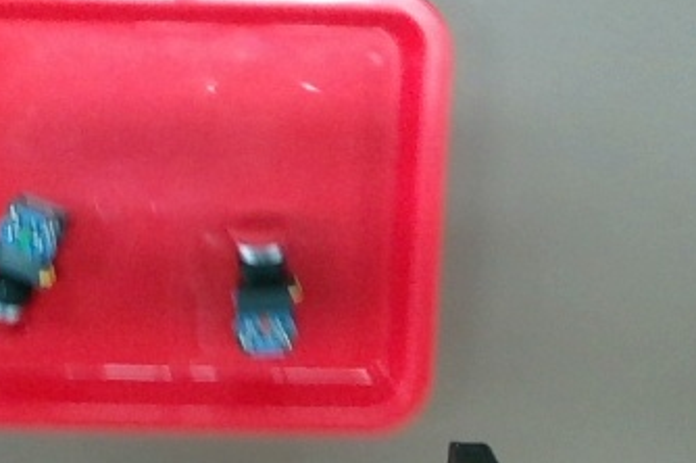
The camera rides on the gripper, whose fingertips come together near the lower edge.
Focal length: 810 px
Query: What is the current distance between the fingertips and the red tray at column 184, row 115? Use a full sentence.
Result: The red tray is located 33.0 cm from the end effector's fingertips.
